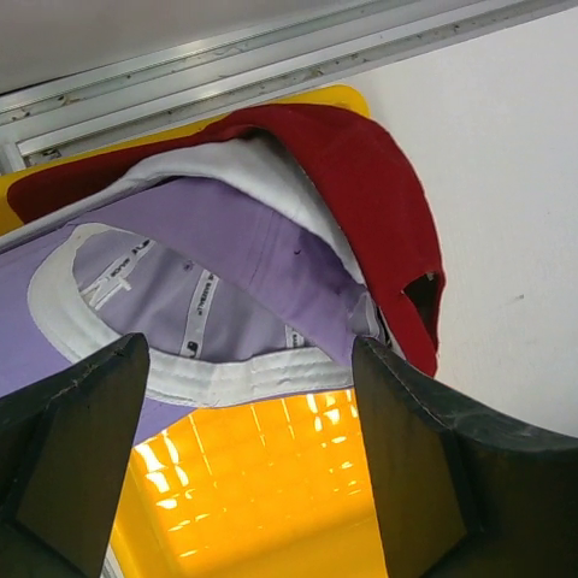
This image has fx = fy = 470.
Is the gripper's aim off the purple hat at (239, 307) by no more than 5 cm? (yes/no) No.
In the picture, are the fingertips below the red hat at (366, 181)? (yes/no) Yes.
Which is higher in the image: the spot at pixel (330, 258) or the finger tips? The spot at pixel (330, 258).
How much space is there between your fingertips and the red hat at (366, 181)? 10.7 cm.
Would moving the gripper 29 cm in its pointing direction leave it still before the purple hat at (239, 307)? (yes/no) No.
